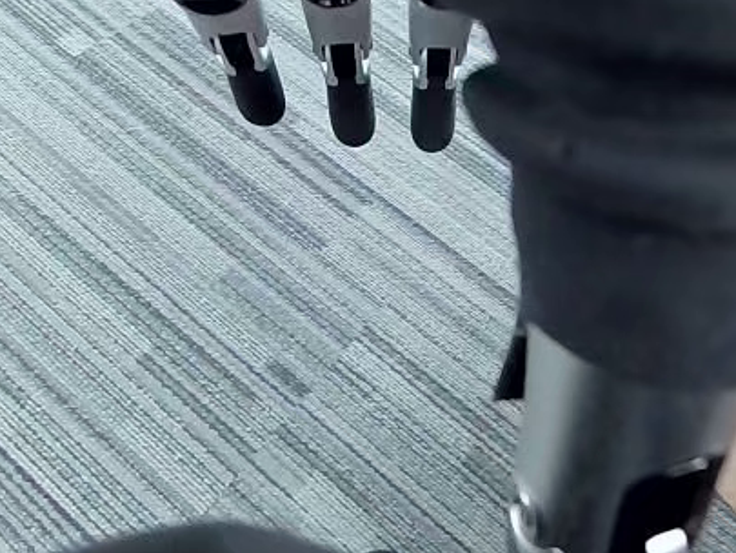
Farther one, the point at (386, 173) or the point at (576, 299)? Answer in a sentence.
Between the point at (386, 173) and the point at (576, 299), the one lying at greater depth is the point at (386, 173).
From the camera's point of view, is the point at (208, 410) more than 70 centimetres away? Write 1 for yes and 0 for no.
0
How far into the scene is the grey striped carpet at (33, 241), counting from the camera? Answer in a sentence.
The distance from the camera to the grey striped carpet at (33, 241) is 56.2 centimetres.
